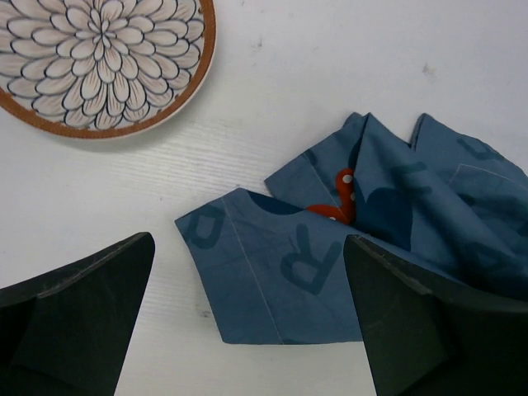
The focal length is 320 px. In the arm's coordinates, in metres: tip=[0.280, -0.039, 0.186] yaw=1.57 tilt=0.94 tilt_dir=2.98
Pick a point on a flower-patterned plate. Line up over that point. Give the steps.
Flower-patterned plate: at (99, 58)
Spot straight below the gripper: (220, 227)
Offset right in the picture ≈ -0.112 m
Offset up in the picture ≈ 0.155 m
Picture right, in the arm's axes = (cos(yaw), sin(yaw)) = (cos(1.57), sin(1.57)) = (0.001, 1.000)
Picture up, in the arm's axes = (-sin(yaw), cos(yaw)) = (-1.000, 0.001)
Move = offset right × picture right + offset up × picture up = -0.112 × (0.001, 1.000) + 0.155 × (-1.000, 0.001) = (-0.155, -0.112) m
Goal = tip + move = (0.280, -0.039) + (-0.155, -0.112) = (0.125, -0.151) m
Length of the move = √((-0.155)² + (-0.112)²) = 0.191 m
Lined up already (within 0.02 m)? 0.191 ≥ 0.02, so no
